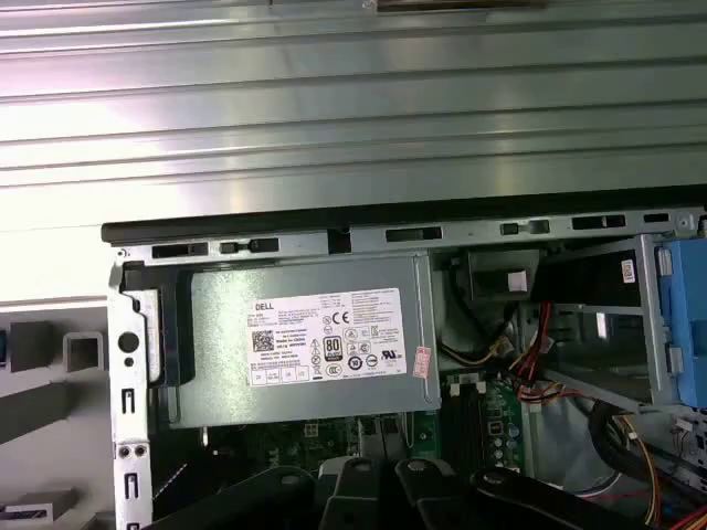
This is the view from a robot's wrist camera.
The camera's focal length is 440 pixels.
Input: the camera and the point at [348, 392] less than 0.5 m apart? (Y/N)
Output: Y
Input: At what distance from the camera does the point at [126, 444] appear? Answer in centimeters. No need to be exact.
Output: 20 cm
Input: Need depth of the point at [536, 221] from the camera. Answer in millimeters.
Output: 211 mm
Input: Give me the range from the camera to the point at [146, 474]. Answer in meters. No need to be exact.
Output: 0.20 m
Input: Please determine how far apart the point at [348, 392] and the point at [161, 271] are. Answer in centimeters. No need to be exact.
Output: 11 cm
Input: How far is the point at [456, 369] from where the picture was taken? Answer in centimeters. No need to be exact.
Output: 35 cm
